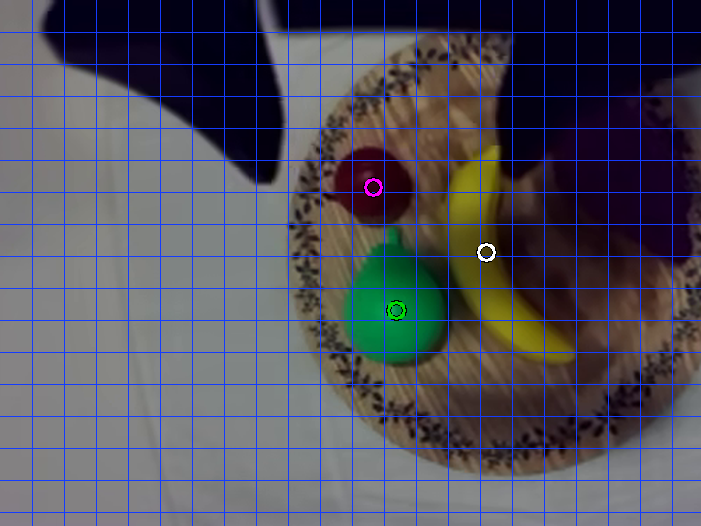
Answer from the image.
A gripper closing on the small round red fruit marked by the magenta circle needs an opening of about 53 mm.
